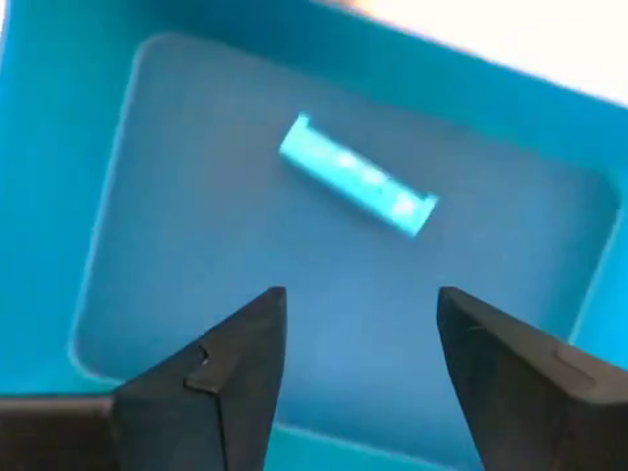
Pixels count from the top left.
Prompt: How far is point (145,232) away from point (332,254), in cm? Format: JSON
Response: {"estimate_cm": 8.6}

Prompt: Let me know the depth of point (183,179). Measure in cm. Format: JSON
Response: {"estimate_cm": 19.2}

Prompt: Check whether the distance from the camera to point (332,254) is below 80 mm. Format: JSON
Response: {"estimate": false}

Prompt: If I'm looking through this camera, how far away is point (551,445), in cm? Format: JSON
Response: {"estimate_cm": 6.1}

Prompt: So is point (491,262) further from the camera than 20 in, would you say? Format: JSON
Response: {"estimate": false}

